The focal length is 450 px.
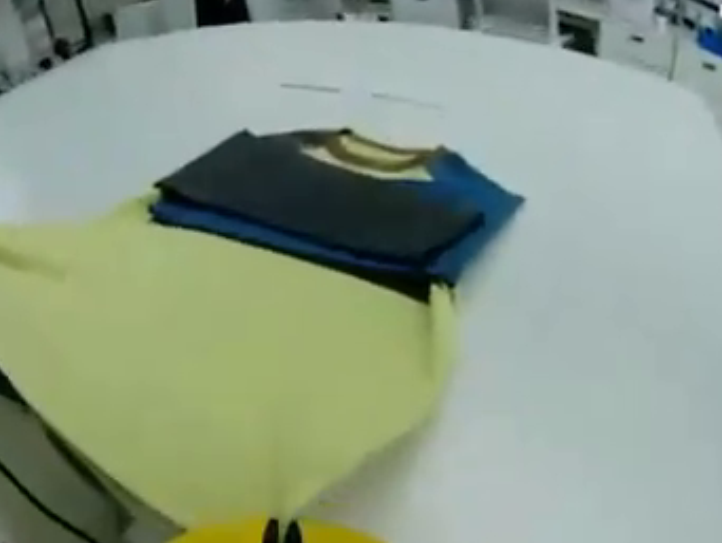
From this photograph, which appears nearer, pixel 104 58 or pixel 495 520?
pixel 495 520

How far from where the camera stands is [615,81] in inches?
28.72

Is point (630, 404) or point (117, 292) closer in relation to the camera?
point (630, 404)

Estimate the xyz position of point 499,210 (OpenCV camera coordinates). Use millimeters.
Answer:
(115, -51, 357)

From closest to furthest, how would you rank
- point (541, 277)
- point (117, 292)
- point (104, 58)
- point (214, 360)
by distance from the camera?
point (214, 360) → point (117, 292) → point (541, 277) → point (104, 58)

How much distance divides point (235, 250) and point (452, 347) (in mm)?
166

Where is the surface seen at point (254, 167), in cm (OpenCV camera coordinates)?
(-9.9, -10.1, 41.5)

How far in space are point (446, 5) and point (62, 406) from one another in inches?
101.26

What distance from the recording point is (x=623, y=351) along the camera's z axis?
0.823 feet

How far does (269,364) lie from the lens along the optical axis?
8.62 inches

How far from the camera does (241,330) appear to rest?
0.238m

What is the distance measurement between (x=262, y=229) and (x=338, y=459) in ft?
0.647

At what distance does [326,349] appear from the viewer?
235 millimetres

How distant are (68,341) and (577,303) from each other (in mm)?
321

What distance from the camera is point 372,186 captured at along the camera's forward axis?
0.375 metres

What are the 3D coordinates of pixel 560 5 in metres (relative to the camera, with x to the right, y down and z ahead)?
(1.094, -1.348, 1.850)

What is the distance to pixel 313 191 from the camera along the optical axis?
1.214 feet

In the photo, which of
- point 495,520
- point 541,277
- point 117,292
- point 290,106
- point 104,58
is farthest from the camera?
point 104,58

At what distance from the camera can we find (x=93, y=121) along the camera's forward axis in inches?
27.11

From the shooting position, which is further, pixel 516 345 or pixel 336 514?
pixel 516 345

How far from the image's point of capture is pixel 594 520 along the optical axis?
179 mm

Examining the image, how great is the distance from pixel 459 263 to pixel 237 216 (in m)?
0.174

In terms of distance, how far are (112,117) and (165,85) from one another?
161 mm
